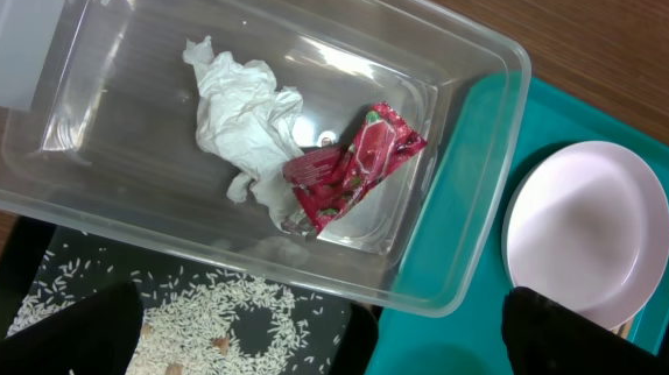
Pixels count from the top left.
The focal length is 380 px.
Relative to the jaws, the side-to-side position of the red wrapper is 0.009 metres right.
Taken left-right from the claw, the white tissue is located 0.053 metres left.
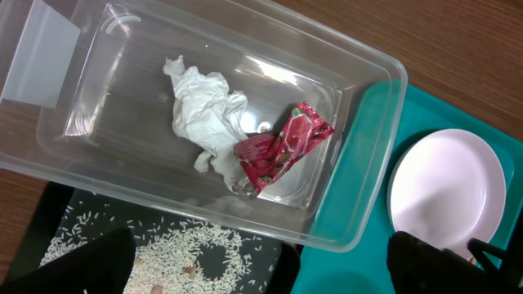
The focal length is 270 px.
Relative to the jaws, the side-to-side position of the red wrapper is 0.009 metres right.
Taken left-right from the claw, the white tissue is located 0.053 metres left.
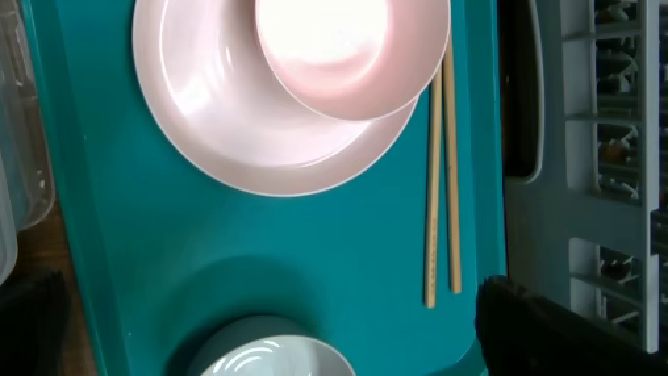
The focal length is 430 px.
Relative to the jaws, the side-to-side position of the pink bowl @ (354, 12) is 0.053 metres right.
Taken left-right from the claw, the grey dish rack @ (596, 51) is located 0.204 metres right.
